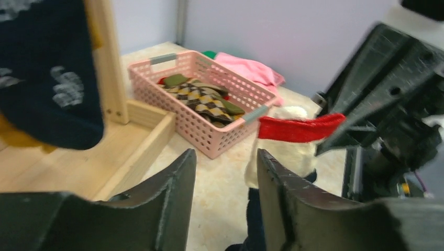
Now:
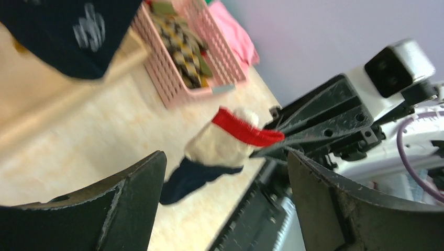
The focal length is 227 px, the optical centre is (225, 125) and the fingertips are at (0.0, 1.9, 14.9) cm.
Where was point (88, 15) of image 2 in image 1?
[62, 78]
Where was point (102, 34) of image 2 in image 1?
[82, 89]
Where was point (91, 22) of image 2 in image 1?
[68, 84]
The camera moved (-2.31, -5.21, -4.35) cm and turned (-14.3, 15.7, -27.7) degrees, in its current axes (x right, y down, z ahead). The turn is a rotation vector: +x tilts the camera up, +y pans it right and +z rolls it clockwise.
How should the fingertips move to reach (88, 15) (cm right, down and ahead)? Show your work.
Same point in image 1: (62, 78)
Lens distortion: small
Without the rotation = (62, 78) rotated by (14.3, -15.7, 27.7) degrees = (-15, -138)
Parallax in y = -138 − 15 = -153 px
Pixels from centre = -138 − 125 = -263 px
Depth = (focal length × move down − pixels from centre × move ahead) ÷ parallax = (227 × (-5.21) − (-263) × (-4.35)) ÷ (-153) = (-1182.67 − 1144.05) ÷ (-153) = -2326.72 ÷ (-153) = 15.2 cm
Right of the camera ≈ -9.3 cm
Down from the camera ≈ -7.5 cm
Offset = (right, down, depth) − fingertips = (-9.3, -7.5, 15.2) − (0.0, 1.9, 14.9) = (-9.3, -9.4, 0.3) cm
Would the fingertips close on that exact spot? no
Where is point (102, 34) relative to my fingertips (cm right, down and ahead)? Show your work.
Same point in image 1: (82, 89)
Lens distortion: small
Without the rotation = (82, 89) rotated by (14.3, -15.7, 27.7) degrees = (14, -100)
Parallax in y = -100 − 34 = -134 px
Pixels from centre = -100 − 125 = -225 px
Depth = (focal length × move down − pixels from centre × move ahead) ÷ parallax = (227 × (-5.21) − (-225) × (-4.35)) ÷ (-134) = (-1182.67 − 978.75) ÷ (-134) = -2161.42 ÷ (-134) = 16.1 cm
Right of the camera ≈ -8.9 cm
Down from the camera ≈ -6.6 cm
Offset = (right, down, depth) − fingertips = (-8.9, -6.6, 16.1) − (0.0, 1.9, 14.9) = (-8.9, -8.5, 1.2) cm
Would the fingertips close on that exact spot? no
